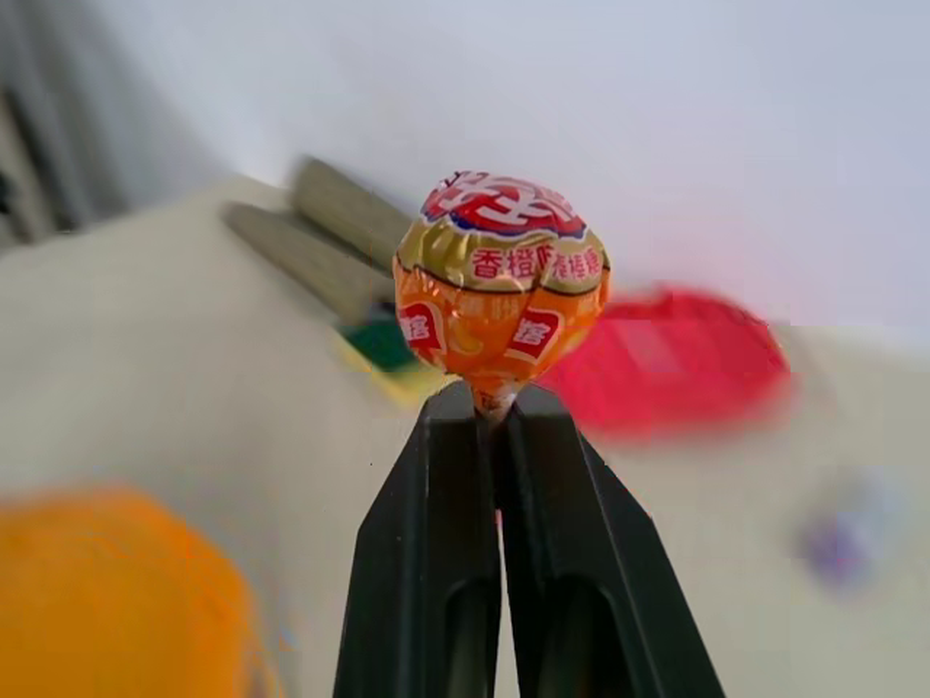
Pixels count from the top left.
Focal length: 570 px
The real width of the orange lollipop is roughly 31 mm.
